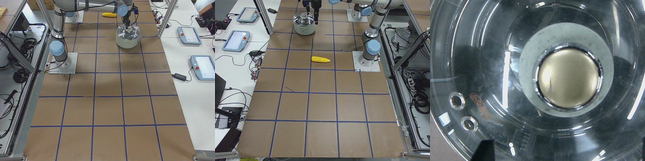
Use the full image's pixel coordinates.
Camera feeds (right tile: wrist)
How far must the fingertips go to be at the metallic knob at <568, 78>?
From the end effector fingertips to the metallic knob at <568, 78> it is 4.4 centimeters.

